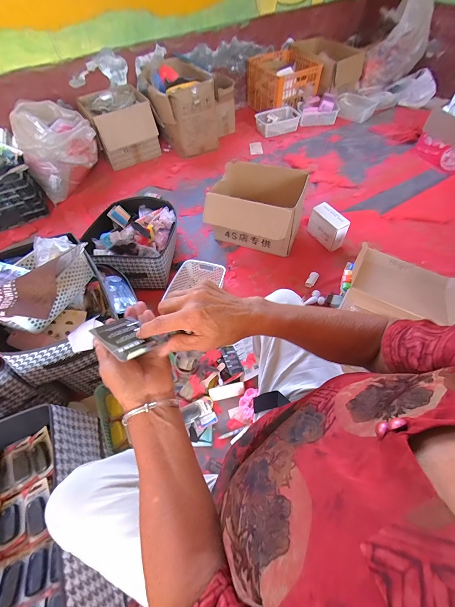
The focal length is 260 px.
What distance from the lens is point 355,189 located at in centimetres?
154.2

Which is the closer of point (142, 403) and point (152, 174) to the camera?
point (142, 403)

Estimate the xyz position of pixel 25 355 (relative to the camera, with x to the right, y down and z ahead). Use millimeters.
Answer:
(-499, 127, 645)

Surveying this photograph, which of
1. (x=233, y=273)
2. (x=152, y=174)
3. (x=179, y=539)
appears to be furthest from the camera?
(x=152, y=174)

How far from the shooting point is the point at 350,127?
1.955 meters

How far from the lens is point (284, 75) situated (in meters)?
1.775

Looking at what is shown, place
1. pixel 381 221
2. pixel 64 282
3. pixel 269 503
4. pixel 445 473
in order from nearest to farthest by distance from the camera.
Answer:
pixel 445 473 → pixel 269 503 → pixel 64 282 → pixel 381 221

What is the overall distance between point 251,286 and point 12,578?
106.5 centimetres

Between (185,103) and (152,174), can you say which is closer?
(185,103)

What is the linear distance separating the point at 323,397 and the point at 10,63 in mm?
2237

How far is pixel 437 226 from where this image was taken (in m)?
1.280

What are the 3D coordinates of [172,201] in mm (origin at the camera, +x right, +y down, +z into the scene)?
(-317, -589, 1509)

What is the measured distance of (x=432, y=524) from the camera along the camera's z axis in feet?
0.385

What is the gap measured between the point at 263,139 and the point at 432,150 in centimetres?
106.2

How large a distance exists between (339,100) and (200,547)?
2526mm

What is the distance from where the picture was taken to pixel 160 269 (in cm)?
107.0

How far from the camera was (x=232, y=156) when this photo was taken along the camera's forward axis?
5.727ft

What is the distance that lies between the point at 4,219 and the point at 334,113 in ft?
7.388

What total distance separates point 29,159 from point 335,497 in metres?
1.881

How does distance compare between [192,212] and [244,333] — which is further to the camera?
[192,212]

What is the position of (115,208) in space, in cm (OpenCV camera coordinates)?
(-50.8, -43.2, 118.2)

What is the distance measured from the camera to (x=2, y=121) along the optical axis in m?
1.561

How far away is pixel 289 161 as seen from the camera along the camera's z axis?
5.367ft
